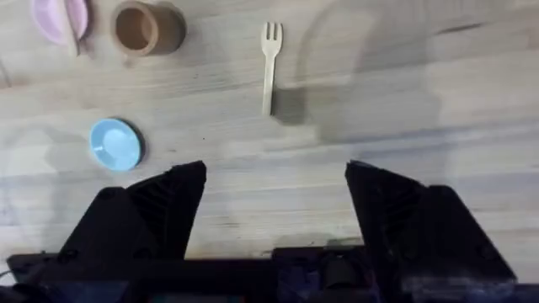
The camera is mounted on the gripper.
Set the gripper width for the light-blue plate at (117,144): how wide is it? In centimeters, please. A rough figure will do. Around 8 centimeters across.
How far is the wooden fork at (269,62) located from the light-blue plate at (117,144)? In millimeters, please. About 255 millimeters, straight-line.
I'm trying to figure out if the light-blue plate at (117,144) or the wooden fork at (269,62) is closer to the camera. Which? The wooden fork.
